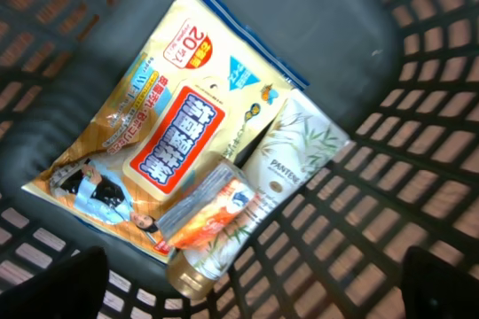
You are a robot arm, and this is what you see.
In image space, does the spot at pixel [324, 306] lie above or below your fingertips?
In the picture, the spot at pixel [324, 306] is below the fingertips.
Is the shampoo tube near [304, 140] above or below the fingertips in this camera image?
In the camera image, the shampoo tube near [304, 140] is above the fingertips.
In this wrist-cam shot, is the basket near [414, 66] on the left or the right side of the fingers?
Right for the basket near [414, 66].
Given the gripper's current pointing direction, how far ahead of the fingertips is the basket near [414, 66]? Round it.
Approx. 21 cm.
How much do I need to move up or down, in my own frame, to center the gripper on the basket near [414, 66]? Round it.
3 cm up in the tool frame.
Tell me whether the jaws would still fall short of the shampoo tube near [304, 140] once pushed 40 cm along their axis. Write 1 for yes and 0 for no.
0
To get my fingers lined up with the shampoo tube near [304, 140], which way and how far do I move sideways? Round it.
I'd say 5 cm right.
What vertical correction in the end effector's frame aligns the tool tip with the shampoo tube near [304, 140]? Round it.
It's 3 cm down.
